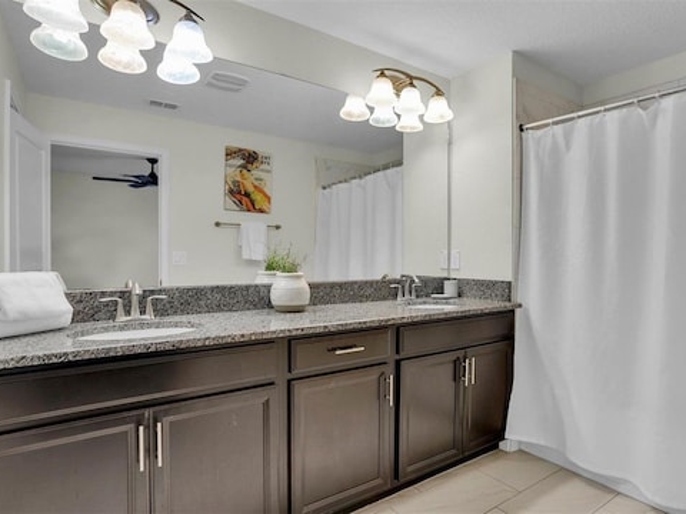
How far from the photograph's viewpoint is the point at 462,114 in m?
2.68

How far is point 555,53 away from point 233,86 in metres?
1.82

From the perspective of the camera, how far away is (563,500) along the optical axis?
74.4 inches

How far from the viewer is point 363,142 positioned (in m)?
2.51

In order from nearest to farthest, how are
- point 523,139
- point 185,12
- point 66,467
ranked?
point 66,467 < point 185,12 < point 523,139

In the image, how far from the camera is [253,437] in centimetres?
157

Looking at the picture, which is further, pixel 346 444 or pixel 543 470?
pixel 543 470

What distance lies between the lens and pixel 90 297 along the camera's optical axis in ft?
5.78

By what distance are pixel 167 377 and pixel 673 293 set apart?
2.05 meters

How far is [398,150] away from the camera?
8.73ft

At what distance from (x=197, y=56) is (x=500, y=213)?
5.68 feet

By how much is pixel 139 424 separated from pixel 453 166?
7.23ft

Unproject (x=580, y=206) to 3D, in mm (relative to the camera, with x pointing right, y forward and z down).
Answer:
(1222, 2084, -260)

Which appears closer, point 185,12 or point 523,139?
point 185,12

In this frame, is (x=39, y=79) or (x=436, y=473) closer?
(x=39, y=79)

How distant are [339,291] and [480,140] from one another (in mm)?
1268

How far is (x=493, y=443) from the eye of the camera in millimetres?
2331

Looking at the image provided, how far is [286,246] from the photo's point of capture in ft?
7.27

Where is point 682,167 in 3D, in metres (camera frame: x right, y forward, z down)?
(1.47, 1.73, -0.39)

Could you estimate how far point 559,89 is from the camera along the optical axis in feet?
8.71

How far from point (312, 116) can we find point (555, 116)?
5.03ft

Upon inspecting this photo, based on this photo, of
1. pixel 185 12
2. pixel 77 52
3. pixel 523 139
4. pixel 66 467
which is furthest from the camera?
pixel 523 139

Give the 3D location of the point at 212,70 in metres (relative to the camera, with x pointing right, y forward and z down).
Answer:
(-0.60, 2.02, -0.86)
